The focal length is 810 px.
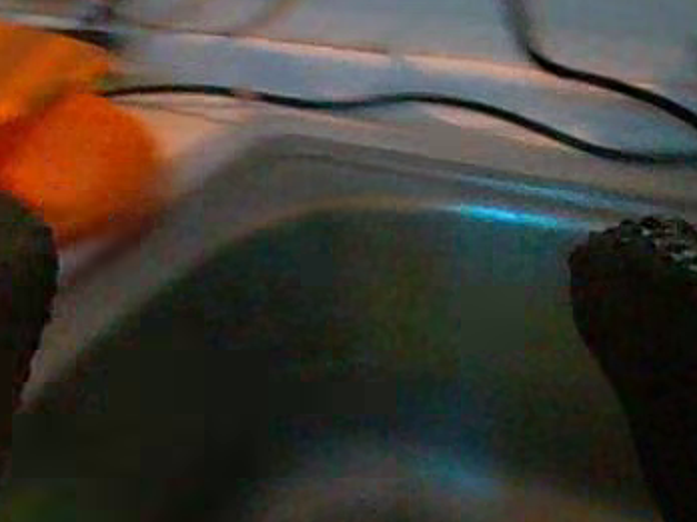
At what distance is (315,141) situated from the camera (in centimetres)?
45.0

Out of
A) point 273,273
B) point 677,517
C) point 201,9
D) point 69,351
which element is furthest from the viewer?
point 201,9

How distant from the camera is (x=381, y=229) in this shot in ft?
1.303

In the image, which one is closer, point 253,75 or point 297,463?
point 297,463

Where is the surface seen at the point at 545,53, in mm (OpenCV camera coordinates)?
(105, -113, 437)

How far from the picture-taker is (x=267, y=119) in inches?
18.91

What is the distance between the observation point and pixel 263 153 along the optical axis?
0.438m

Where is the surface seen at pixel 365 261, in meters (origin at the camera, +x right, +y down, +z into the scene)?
(0.007, -0.001, 0.399)

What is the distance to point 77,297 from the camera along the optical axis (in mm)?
304

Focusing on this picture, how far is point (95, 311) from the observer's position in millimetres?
297

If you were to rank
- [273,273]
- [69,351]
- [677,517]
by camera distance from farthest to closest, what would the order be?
[273,273] → [69,351] → [677,517]

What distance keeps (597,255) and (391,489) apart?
1.144ft

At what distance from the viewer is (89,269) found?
1.058ft

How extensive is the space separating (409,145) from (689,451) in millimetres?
372

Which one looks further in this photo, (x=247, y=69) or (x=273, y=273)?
(x=247, y=69)

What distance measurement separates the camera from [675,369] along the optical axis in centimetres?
8.8

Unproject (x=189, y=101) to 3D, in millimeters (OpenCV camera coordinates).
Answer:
(-102, -102, 497)

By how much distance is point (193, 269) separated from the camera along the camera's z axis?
336mm

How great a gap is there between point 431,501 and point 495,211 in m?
0.153

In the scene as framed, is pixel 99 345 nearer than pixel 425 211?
Yes

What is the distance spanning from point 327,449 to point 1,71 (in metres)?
0.260

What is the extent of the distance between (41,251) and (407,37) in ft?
1.327

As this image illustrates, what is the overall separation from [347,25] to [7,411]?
0.425 metres
